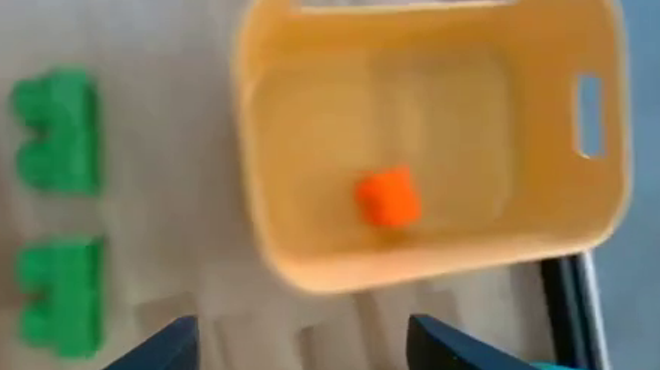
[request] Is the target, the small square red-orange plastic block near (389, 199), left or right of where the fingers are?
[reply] Looks like right.
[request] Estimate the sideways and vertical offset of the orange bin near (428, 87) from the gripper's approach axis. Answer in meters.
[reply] Shift 0.098 meters right and 0.046 meters up.
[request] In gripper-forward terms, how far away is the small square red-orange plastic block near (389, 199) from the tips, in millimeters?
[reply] I'd say 184 millimeters.
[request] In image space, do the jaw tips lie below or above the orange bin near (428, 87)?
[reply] The jaw tips appear below the orange bin near (428, 87) in the shot.
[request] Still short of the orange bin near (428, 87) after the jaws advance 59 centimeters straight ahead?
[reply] No
